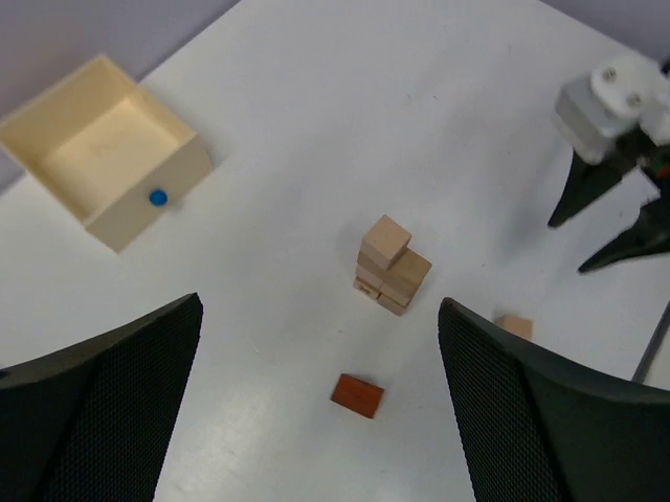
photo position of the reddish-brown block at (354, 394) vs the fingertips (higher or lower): Lower.
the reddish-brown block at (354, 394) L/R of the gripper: Right.
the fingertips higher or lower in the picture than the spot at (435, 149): Lower.
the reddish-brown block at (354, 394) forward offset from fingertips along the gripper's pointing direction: 68 mm.
